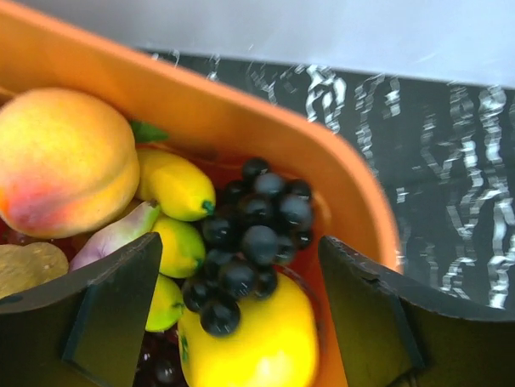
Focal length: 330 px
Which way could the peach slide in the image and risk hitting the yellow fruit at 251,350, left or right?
Right.
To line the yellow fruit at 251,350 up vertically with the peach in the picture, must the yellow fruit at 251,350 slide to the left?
Yes.
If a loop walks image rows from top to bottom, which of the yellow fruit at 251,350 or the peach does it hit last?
The yellow fruit.
